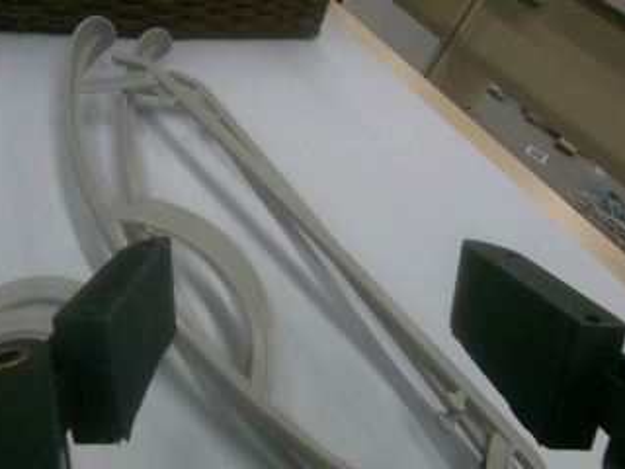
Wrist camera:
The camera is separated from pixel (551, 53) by 144.6 cm.
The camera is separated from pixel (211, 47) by 37.3 cm.
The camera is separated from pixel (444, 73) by 178.4 cm.
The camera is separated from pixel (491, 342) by 9.1 cm.
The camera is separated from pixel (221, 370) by 18.3 cm.
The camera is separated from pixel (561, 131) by 150.6 cm.
